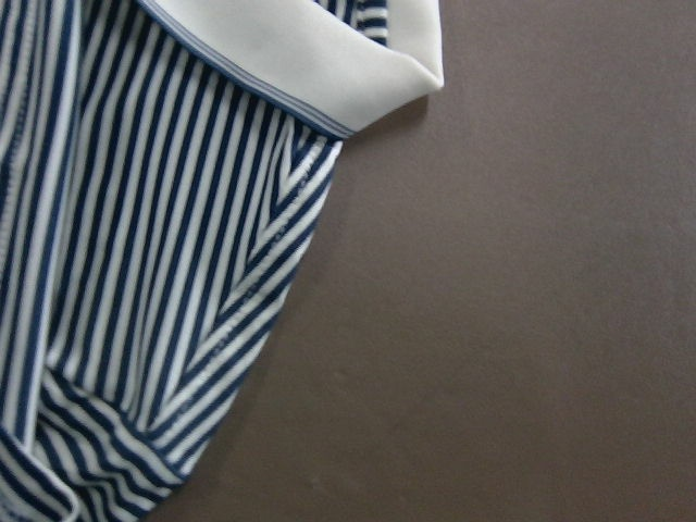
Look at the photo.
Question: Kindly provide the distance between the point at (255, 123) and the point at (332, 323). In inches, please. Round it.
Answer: ~3 inches

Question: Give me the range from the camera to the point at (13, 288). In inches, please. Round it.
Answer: ~6 inches

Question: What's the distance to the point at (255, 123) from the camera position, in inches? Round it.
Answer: ~7 inches

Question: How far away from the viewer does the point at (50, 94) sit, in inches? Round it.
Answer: ~7 inches

